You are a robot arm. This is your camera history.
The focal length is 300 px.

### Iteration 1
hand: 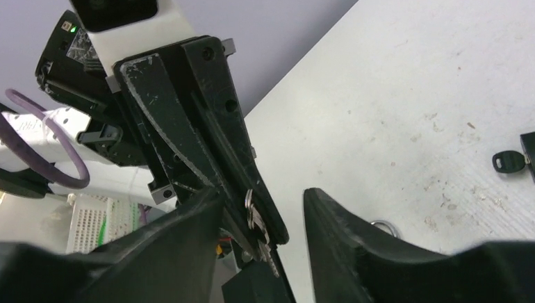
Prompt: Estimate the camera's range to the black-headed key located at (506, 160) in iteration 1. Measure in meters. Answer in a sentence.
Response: The black-headed key located at (506, 160) in iteration 1 is at a depth of 0.332 m.

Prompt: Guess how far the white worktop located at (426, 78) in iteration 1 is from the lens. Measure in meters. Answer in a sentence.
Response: Seen from the camera, the white worktop located at (426, 78) in iteration 1 lies at a depth of 0.464 m.


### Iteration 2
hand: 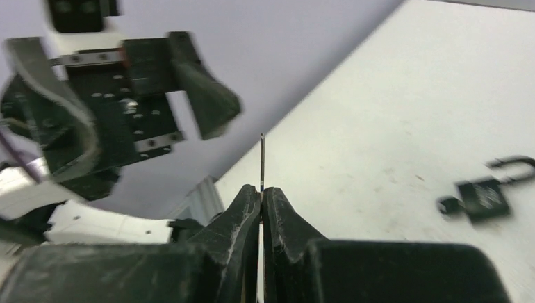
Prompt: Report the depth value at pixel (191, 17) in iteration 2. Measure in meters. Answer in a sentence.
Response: Looking through the camera, pixel (191, 17) in iteration 2 is about 0.647 m away.

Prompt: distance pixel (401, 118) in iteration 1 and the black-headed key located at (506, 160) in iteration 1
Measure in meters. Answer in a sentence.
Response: The black-headed key located at (506, 160) in iteration 1 lies at a distance from pixel (401, 118) in iteration 1 of about 0.159 m.

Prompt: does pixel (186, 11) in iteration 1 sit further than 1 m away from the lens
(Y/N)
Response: N

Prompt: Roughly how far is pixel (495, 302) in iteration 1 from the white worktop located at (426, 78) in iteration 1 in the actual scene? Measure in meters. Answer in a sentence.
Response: From pixel (495, 302) in iteration 1 to the white worktop located at (426, 78) in iteration 1 it is 0.504 m.

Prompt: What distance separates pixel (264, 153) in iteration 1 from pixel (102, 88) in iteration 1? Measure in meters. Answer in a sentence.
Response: Pixel (264, 153) in iteration 1 and pixel (102, 88) in iteration 1 are 0.444 m apart.

